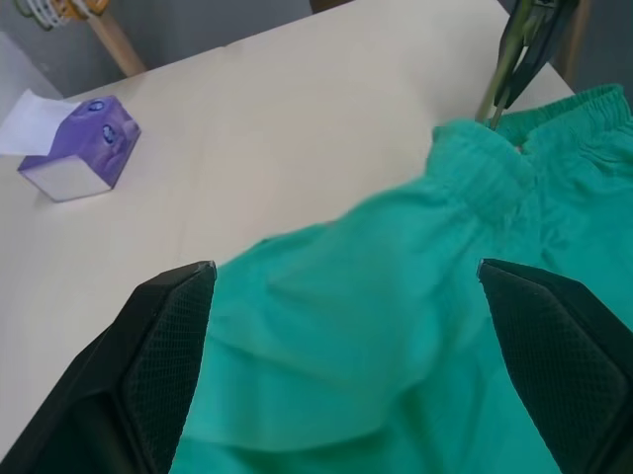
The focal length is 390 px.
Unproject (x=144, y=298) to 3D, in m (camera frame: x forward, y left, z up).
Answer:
(0.075, 0.033, -0.011)

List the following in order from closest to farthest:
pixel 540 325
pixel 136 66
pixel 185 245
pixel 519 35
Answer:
pixel 540 325 → pixel 519 35 → pixel 185 245 → pixel 136 66

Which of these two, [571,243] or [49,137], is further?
[49,137]

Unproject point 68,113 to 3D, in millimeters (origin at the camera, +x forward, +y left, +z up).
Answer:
(471, 303, 155)

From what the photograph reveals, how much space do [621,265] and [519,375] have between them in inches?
7.83

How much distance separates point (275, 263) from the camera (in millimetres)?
286

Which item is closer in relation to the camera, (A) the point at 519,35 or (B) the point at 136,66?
(A) the point at 519,35

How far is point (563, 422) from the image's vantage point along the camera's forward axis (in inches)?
2.74

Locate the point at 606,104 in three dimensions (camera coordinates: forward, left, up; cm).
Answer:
(27.0, -20.4, 9.5)

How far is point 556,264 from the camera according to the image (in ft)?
0.771

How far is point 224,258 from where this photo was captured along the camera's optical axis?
13.24 inches

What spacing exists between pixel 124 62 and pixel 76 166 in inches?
12.87

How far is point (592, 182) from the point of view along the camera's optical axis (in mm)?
256

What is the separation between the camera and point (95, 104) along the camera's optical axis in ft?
1.570

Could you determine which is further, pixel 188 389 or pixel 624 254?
pixel 624 254

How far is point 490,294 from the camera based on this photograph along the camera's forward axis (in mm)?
99

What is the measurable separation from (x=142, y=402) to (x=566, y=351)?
7.3cm

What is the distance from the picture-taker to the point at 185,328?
81mm

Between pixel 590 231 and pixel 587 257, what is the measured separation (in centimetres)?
1.9

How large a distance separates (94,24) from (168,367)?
28.53 inches

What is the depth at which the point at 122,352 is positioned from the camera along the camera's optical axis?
62 mm

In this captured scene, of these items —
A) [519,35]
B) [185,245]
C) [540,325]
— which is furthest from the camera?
[185,245]
